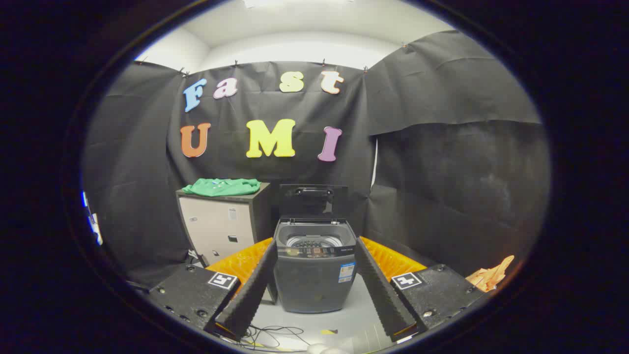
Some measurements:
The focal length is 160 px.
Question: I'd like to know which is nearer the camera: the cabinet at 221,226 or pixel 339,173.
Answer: Of pixel 339,173 and the cabinet at 221,226, the one nearer the lens is the cabinet at 221,226.

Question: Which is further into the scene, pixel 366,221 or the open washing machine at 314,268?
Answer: Seen from the camera, of pixel 366,221 and the open washing machine at 314,268 the further one is pixel 366,221.

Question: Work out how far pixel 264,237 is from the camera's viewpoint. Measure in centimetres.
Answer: Pixel 264,237 lies at roughly 72.1 cm from the camera.

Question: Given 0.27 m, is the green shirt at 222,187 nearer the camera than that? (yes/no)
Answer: no

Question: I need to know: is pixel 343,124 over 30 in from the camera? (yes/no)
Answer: yes

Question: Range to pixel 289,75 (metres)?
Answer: The distance from the camera to pixel 289,75 is 0.977 m.

